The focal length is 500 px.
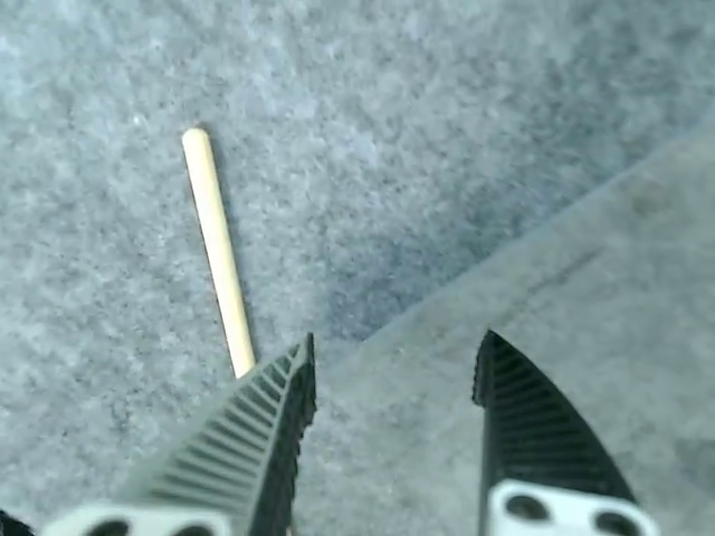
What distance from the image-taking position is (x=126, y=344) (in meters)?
0.133

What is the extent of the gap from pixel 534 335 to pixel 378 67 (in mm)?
79

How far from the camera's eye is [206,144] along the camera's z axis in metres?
0.110

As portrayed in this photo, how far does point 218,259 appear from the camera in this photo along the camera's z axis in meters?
0.122

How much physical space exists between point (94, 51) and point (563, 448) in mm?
116

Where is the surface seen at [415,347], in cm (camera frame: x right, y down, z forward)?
(1.6, 2.1, 13.5)

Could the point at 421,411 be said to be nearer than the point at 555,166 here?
No

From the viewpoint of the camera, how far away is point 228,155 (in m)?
0.112

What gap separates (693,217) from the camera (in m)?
0.121

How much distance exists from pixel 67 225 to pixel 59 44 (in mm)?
40

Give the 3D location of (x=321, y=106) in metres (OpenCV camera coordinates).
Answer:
(-0.007, -0.034, 0.107)

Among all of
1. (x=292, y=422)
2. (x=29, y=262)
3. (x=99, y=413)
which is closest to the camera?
(x=292, y=422)

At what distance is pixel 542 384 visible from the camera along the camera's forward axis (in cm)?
10.2

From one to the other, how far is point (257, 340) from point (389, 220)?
4.8 cm

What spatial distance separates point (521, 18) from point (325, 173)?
0.050m

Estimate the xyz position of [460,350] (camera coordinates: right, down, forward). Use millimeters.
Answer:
(28, 22, 136)

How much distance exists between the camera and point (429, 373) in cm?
13.9

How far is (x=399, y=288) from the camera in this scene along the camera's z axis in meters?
0.126

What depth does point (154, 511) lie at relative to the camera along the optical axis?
0.072 m

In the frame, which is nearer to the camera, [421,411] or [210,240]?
[210,240]

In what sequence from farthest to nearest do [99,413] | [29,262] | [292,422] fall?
[99,413]
[29,262]
[292,422]

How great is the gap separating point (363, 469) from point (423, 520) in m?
0.031
